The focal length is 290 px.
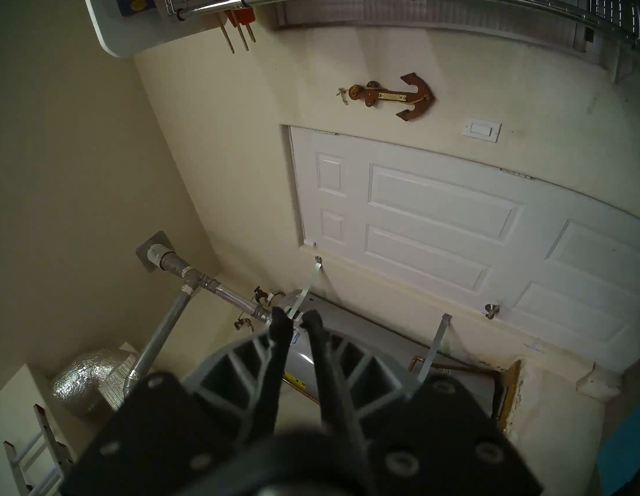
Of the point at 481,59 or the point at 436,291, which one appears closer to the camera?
the point at 481,59

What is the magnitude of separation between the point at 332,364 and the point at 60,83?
2073 millimetres

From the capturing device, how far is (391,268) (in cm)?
163.3

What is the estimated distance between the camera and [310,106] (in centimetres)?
118.8

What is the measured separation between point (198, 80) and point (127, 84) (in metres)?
0.62

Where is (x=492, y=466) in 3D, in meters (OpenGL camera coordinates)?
(0.037, -0.046, -0.051)

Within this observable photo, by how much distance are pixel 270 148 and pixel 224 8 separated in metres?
0.93

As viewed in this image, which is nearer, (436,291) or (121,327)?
(436,291)

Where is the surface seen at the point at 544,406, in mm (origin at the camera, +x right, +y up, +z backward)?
(1129, -779, -1222)

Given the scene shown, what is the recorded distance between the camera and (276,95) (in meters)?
1.24

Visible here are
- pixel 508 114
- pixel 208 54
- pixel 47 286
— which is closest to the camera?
pixel 508 114

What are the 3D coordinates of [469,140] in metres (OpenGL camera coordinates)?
(0.514, 0.368, -0.947)

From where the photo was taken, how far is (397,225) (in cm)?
141.0

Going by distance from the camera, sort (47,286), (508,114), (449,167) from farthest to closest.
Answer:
(47,286), (449,167), (508,114)

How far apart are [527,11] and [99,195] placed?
2.32m

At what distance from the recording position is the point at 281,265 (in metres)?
2.22

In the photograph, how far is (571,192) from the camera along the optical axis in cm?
87.0

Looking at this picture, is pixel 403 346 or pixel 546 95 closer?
pixel 546 95

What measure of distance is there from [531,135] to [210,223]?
233.1 centimetres

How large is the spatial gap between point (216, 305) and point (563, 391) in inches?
104.36

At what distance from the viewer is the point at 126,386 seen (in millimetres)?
1476

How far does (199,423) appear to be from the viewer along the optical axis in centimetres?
6.2

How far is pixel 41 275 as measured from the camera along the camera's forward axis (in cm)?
147.1
